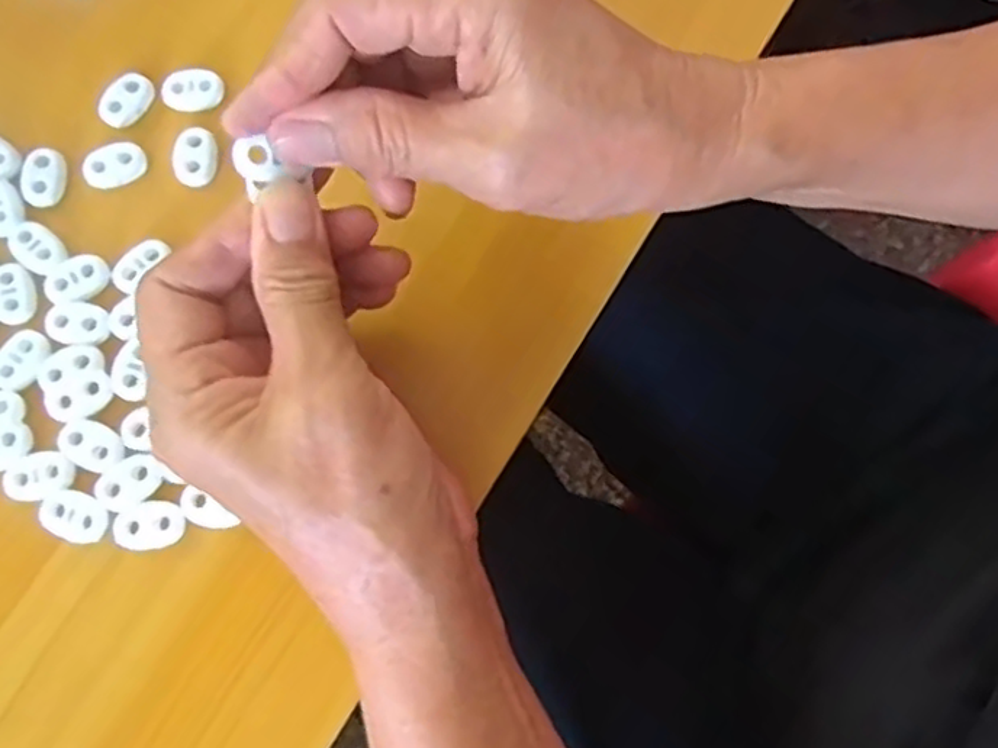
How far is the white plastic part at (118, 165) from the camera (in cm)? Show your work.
Edge pixels: (81, 165), (147, 165)
Physical size ~ 2.5 cm
Size in pixels = 147 - 81 = 66 px
Focal length ~ 840 px
Depth = focal length * physical size / size in pixels = 840 * 2.5 / 66 = 31.8 cm
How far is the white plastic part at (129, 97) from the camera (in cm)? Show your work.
Edge pixels: (144, 76), (106, 124)
Physical size ~ 2.3 cm
Size in pixels = sqrt((144 - 106)**2 + (124 - 76)**2) = 61 px
Depth = focal length * physical size / size in pixels = 840 * 2.3 / 61 = 31.7 cm
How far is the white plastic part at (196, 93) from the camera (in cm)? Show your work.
Edge pixels: (160, 90), (224, 90)
Physical size ~ 2.4 cm
Size in pixels = 224 - 160 = 64 px
Depth = focal length * physical size / size in pixels = 840 * 2.4 / 64 = 31.5 cm
